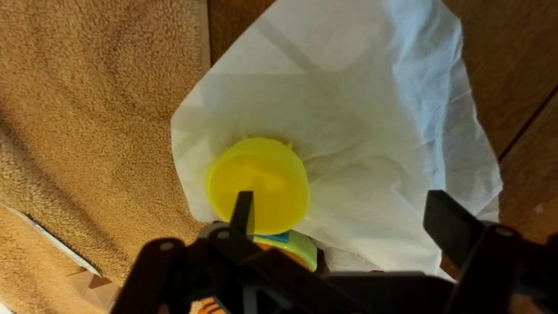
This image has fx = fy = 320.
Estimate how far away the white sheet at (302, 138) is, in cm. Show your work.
Actual size ≈ 17.6 cm
Edges: (171, 138), (486, 138)
Size in the image = 486 - 171 = 315 px
Depth = focal length × actual size / size in the image = 320 × 17.6 / 315 = 17.9 cm
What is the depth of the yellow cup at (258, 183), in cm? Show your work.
Actual size ≈ 6.0 cm
Edges: (211, 164), (309, 205)
Size in the image = √((309 - 211)² + (205 - 164)²) = 106 px
Depth = focal length × actual size / size in the image = 320 × 6.0 / 106 = 18.1 cm
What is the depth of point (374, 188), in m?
0.183
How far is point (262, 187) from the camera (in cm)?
18.0
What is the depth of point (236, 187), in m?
0.182
